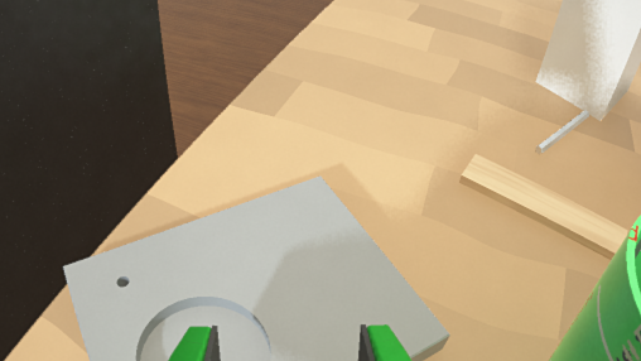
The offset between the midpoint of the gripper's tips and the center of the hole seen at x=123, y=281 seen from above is 0.057 metres.
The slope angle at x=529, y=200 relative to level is 1 degree.
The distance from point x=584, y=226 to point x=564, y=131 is 0.064 metres.
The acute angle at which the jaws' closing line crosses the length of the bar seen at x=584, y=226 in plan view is 37 degrees.
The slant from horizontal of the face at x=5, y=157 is 90 degrees.
